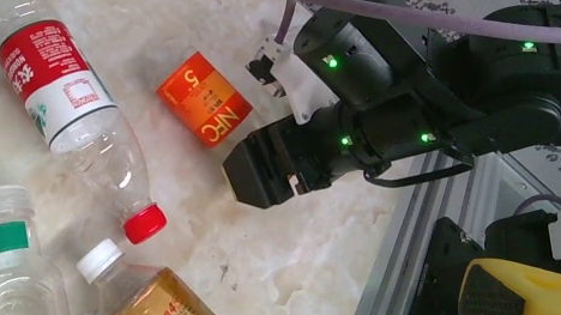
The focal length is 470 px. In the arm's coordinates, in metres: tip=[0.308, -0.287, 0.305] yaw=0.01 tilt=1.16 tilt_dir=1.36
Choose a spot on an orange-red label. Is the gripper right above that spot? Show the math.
Orange-red label: at (205, 102)
Spot straight below the gripper: below the picture
Gap right in the picture: about 0.091 m
Gap up in the picture: about 0.231 m
Picture right, in the arm's axes = (cos(yaw), sin(yaw)) = (cos(0.01), sin(0.01)) = (1.000, 0.010)
Picture up, in the arm's axes = (-sin(yaw), cos(yaw)) = (-0.010, 1.000)
Move = gap right * picture right + gap up * picture up = 0.091 * (1.000, 0.010) + 0.231 * (-0.010, 1.000) = (0.089, 0.232) m
Goal = tip + move = (0.308, -0.287) + (0.089, 0.232) = (0.397, -0.055) m
Distance to move = sqrt(0.089^2 + 0.232^2) = 0.248 m
Lined up (within 0.02 m)? 0.248 >= 0.02, so no
